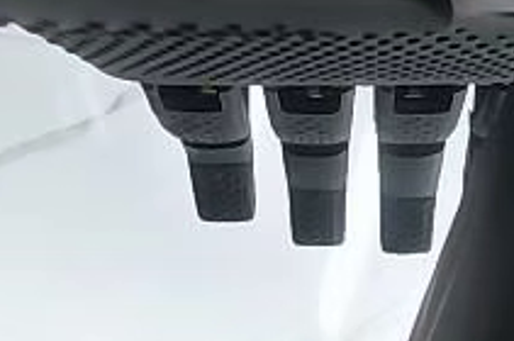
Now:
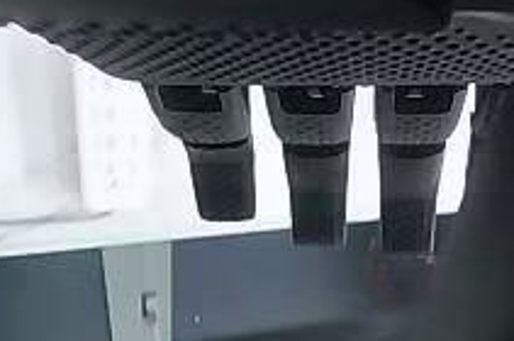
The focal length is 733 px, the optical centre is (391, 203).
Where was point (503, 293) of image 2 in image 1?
on the gripper
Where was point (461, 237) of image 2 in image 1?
on the gripper
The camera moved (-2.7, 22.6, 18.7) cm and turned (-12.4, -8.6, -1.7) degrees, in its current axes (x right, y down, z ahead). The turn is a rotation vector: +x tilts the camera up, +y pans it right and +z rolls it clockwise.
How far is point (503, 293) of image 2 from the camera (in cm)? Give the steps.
In image 1: it moves with the camera, so can't triangulate
Depth by eye ~ 7.3 cm
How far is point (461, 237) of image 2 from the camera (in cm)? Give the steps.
In image 1: it moves with the camera, so can't triangulate
Depth by eye ~ 7.8 cm
